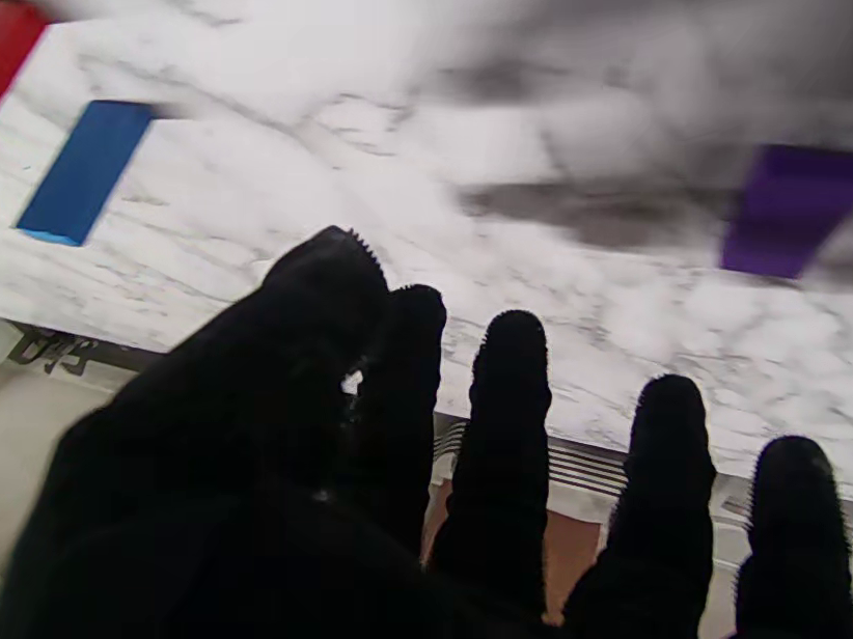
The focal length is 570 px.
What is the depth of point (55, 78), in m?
0.159
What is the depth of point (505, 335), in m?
0.140
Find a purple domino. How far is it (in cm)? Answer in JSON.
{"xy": [806, 186], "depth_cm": 11.1}
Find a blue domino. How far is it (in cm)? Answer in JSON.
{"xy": [59, 217], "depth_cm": 14.9}
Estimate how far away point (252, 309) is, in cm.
7.3
